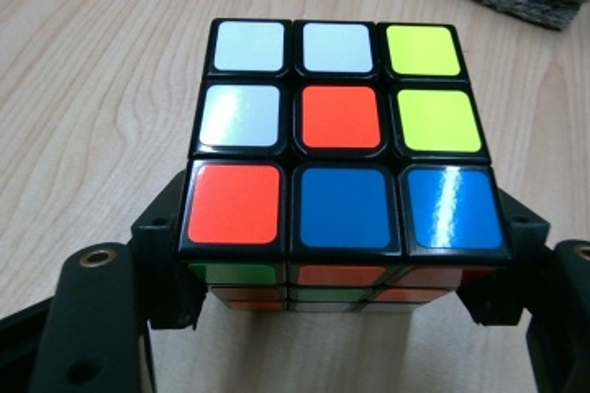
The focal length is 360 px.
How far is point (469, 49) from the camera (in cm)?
15.7
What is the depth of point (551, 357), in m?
0.066
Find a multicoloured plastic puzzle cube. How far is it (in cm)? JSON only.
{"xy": [341, 215], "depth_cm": 6.3}
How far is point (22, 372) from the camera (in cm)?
6.3
